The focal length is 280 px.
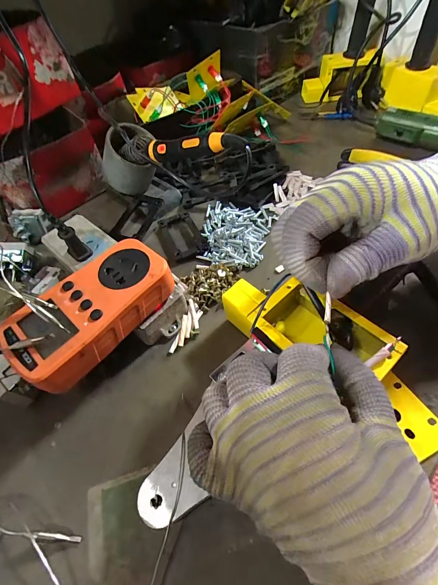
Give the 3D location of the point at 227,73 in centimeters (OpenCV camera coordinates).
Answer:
(1.5, -38.2, 49.7)

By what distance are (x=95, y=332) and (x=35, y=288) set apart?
0.117 m

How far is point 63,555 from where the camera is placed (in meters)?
0.178

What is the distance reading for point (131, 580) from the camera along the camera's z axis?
17.1cm

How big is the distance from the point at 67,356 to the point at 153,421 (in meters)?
0.083

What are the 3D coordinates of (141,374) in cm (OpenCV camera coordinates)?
(-6.8, 7.1, 24.9)

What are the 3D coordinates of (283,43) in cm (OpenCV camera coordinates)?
(10.6, -40.9, 46.9)

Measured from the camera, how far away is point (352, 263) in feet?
0.558

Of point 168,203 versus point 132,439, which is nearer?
point 132,439

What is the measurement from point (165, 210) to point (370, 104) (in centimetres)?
43.9

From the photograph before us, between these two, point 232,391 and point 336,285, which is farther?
point 336,285

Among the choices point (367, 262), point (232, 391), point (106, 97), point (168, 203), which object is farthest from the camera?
point (106, 97)

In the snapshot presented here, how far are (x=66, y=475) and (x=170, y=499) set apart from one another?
85mm

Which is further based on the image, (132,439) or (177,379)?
(177,379)

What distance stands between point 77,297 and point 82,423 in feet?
0.333

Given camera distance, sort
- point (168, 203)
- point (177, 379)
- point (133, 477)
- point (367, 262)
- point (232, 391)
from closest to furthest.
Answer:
1. point (232, 391)
2. point (367, 262)
3. point (133, 477)
4. point (177, 379)
5. point (168, 203)

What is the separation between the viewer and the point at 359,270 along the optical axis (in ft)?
0.558

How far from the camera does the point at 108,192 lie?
0.404 m

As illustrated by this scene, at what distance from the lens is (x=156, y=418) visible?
0.226 meters

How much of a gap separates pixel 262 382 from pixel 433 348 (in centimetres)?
18.0

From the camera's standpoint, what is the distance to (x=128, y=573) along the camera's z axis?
17.3cm

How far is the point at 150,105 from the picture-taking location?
0.431m

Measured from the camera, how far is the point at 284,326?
0.263 meters
